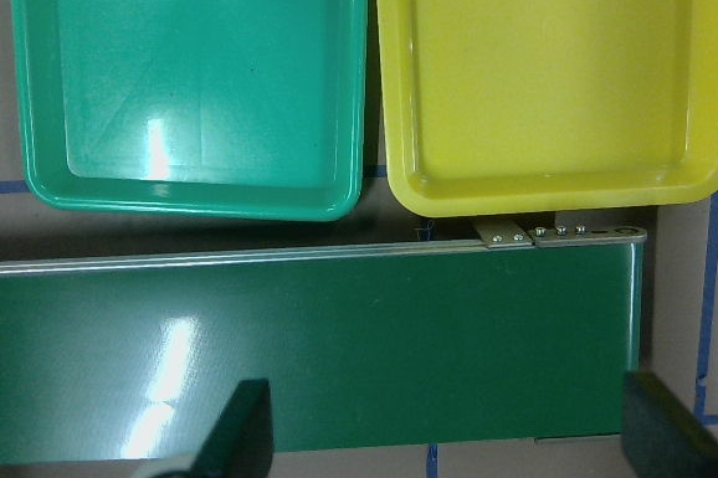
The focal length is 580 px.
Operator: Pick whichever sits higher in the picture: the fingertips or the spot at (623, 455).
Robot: The fingertips are higher in the picture.
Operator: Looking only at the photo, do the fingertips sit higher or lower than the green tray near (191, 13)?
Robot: The fingertips are lower in the photo.
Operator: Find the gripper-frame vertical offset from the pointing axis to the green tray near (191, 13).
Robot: Move 15.2 cm up.
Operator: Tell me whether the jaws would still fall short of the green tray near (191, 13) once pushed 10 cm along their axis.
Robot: yes
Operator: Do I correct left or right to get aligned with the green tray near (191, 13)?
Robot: Easy: left.
